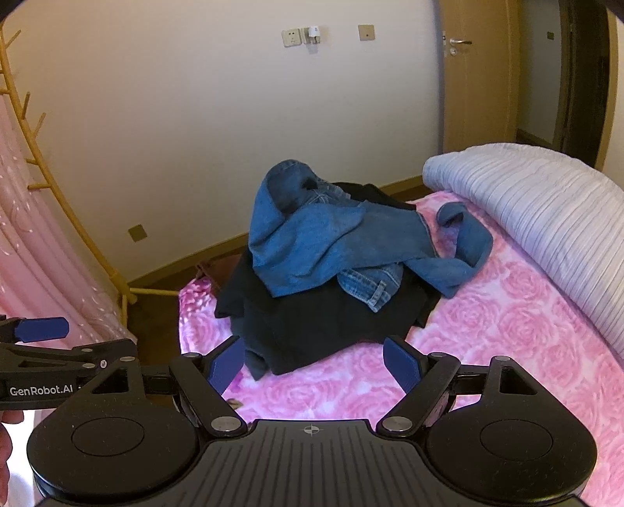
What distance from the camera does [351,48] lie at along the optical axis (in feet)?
3.711

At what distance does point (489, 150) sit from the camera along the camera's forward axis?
745 mm

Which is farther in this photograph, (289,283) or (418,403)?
(289,283)

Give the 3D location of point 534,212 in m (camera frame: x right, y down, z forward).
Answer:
(0.549, -0.145, 0.529)

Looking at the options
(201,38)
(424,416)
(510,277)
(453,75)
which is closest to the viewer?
(424,416)

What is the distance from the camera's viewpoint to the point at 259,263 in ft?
1.926

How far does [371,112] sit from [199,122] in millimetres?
886

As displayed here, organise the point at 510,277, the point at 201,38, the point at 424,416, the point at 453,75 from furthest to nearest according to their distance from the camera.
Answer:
the point at 453,75 → the point at 201,38 → the point at 510,277 → the point at 424,416

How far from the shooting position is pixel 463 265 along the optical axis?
56.0 cm

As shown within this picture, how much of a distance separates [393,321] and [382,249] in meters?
0.144

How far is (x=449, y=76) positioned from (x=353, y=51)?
588 mm

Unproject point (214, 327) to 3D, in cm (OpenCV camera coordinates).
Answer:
(-19.7, 11.7, 60.3)

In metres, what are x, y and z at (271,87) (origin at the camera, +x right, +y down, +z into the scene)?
(-0.160, -0.863, 1.158)

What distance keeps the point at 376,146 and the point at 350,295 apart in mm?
1276

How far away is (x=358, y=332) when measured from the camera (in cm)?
52.0

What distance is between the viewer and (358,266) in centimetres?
52.9

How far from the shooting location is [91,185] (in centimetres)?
109.9

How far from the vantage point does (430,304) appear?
1.825ft

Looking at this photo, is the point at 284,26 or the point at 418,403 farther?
the point at 284,26

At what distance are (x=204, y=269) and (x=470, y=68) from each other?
5.986 feet

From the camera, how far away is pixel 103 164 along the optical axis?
3.515 feet

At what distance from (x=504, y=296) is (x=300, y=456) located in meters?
0.639

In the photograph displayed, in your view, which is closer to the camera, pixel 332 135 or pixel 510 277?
pixel 510 277
